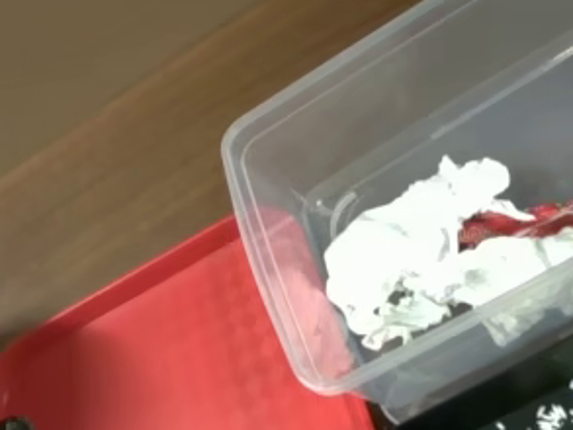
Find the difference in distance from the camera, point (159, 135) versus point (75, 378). ~9.1 centimetres.
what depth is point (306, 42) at ~55.2 centimetres.
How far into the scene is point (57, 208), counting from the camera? ~60.7 centimetres.
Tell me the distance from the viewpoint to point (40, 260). ~58.3 centimetres.
